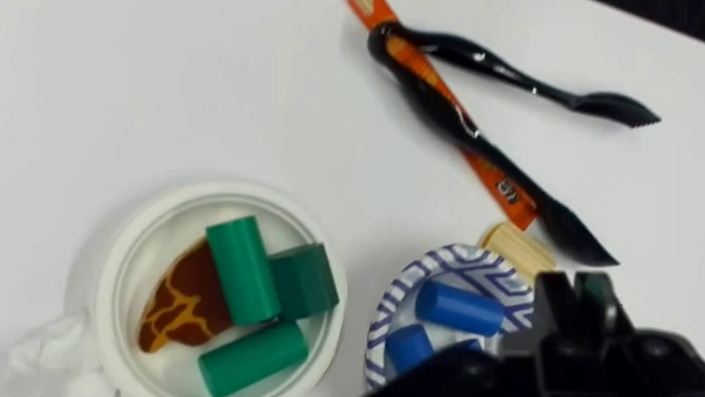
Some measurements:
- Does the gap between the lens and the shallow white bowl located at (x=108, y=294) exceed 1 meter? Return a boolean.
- False
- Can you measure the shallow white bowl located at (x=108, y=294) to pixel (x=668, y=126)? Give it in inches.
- 20.9 inches.
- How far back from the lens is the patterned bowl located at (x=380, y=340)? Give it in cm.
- 44.7 centimeters.
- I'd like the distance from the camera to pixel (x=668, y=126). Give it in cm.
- 65.3 centimeters.
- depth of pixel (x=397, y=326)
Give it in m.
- 0.489 meters.
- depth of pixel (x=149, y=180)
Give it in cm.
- 43.8 centimeters.
